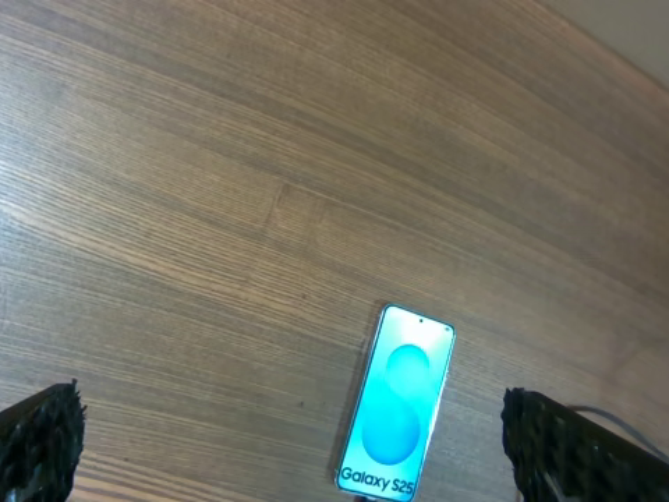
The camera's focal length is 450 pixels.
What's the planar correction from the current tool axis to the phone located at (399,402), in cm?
7.8 cm to the right / 19.3 cm down
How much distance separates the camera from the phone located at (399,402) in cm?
35.9 cm
